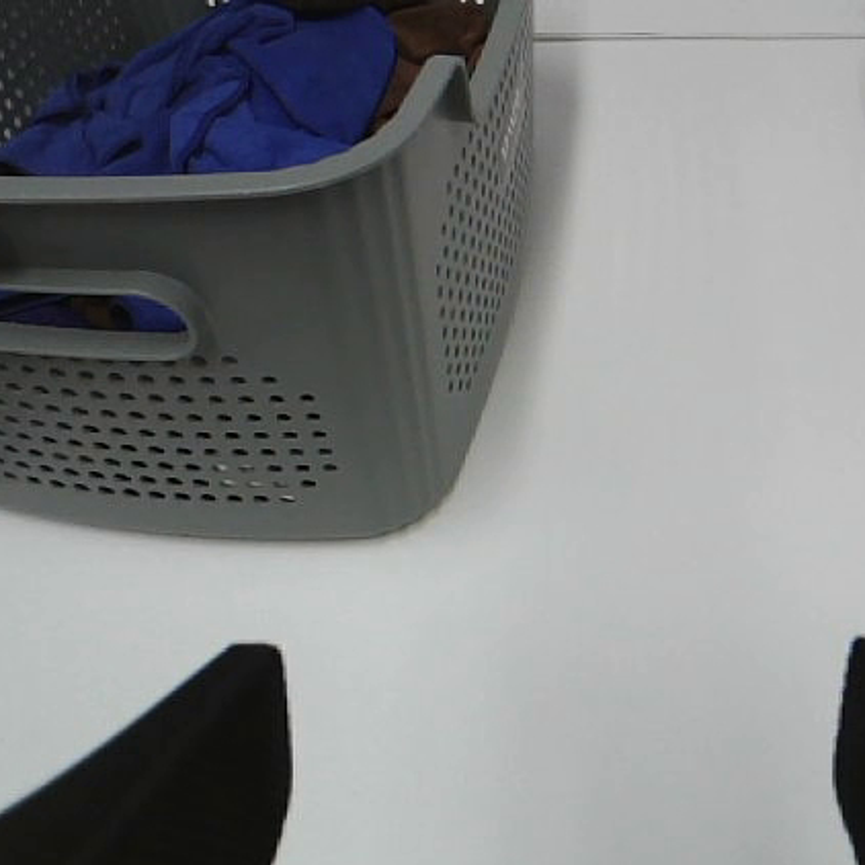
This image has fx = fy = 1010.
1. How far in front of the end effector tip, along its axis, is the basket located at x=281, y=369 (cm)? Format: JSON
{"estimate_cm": 22.3}
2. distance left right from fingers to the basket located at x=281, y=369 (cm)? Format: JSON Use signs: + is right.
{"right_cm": -9.0}
